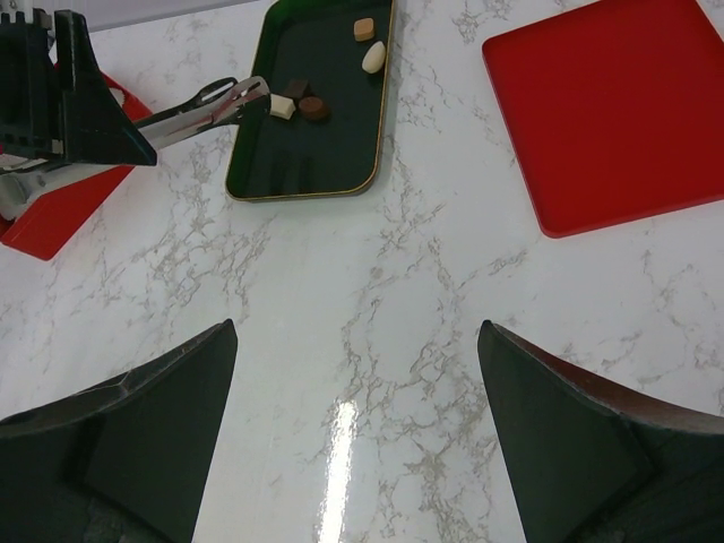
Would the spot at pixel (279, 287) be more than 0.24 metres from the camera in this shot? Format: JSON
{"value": true}
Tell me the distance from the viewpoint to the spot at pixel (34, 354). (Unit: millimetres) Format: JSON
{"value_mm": 535}
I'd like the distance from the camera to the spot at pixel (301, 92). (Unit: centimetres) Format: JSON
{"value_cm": 52.3}
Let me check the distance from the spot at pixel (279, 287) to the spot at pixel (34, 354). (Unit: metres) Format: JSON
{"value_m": 0.334}
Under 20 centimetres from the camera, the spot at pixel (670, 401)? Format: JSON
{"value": false}
